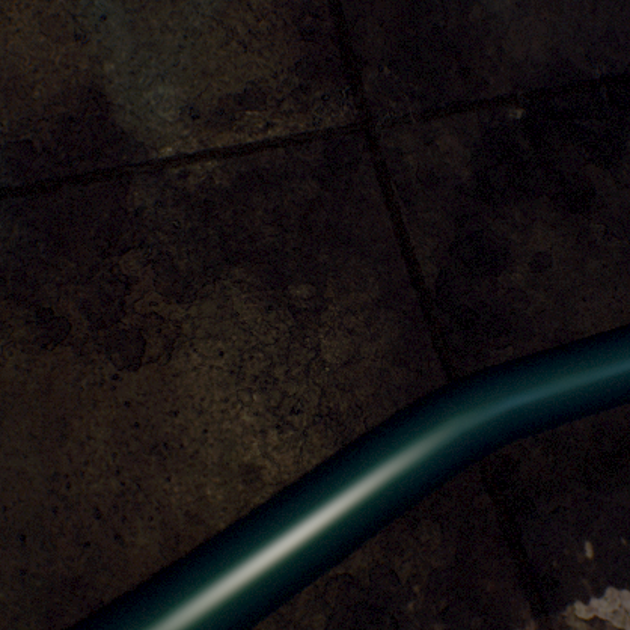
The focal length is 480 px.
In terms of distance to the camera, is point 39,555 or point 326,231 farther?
point 326,231

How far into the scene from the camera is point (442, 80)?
1.04 metres

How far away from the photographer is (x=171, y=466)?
32.1 inches

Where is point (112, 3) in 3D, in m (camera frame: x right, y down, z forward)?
(-0.38, -0.59, 0.95)

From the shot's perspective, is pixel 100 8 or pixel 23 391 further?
pixel 100 8

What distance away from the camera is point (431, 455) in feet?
2.33

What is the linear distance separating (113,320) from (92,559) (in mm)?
388

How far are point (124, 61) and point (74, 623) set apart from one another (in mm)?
972

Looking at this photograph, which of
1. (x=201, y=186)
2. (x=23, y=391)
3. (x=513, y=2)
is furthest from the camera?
(x=513, y=2)

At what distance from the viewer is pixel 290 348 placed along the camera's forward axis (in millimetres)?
885

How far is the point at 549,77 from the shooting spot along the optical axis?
1068 millimetres

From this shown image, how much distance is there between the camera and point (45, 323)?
2.84ft

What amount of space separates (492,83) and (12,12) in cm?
95

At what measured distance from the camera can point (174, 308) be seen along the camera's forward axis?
0.89 meters

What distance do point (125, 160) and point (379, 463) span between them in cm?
72

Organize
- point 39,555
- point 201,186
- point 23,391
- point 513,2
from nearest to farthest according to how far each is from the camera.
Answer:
point 39,555, point 23,391, point 201,186, point 513,2

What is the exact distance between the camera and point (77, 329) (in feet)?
2.84

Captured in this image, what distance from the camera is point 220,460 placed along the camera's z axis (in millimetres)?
822

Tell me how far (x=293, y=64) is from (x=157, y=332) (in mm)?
604

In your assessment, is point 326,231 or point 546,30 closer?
point 326,231

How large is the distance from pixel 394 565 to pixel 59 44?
1.11m

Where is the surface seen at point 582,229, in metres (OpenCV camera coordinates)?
(0.57, -0.18, 1.00)

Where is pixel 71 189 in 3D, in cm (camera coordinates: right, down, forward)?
(-44, -23, 92)
